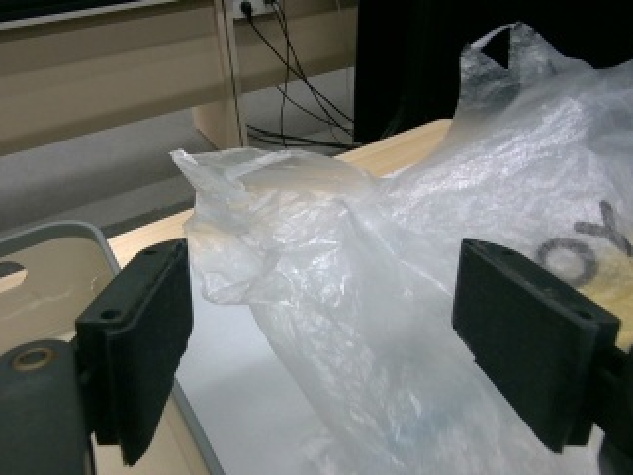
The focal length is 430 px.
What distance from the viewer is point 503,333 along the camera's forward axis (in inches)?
3.53

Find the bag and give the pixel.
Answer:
[382, 258]

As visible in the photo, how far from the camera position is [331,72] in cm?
179.9

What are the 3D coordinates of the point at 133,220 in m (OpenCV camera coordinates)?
(-0.708, -0.065, 1.614)

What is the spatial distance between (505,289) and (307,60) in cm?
176.0

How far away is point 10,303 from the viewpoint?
0.285 m

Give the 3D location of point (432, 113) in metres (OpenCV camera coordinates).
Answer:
(0.390, -0.420, 1.486)

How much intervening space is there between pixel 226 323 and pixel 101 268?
3.88 inches

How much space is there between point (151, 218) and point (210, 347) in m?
1.445

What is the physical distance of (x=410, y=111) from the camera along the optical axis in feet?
4.863

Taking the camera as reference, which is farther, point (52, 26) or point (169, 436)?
point (52, 26)

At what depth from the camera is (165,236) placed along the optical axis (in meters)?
0.435

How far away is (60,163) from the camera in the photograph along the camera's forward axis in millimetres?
1981

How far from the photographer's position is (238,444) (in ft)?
0.825

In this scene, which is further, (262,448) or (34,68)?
(34,68)

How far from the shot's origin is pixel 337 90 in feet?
6.120

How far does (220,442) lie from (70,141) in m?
2.347

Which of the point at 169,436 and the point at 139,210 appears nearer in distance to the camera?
the point at 169,436
